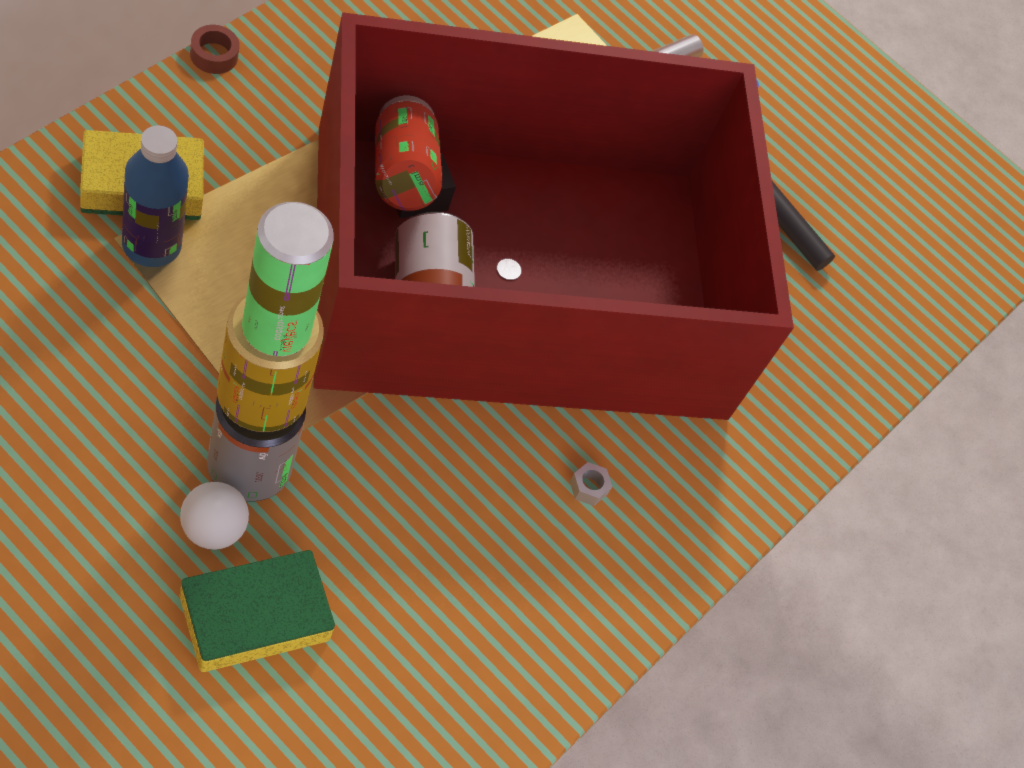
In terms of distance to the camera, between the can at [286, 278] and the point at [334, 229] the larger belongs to the point at [334, 229].
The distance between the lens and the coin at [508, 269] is 1.60 m.
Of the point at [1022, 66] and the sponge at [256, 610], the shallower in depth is the sponge at [256, 610].
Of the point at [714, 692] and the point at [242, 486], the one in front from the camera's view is the point at [242, 486].
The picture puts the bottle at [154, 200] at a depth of 1.43 m.
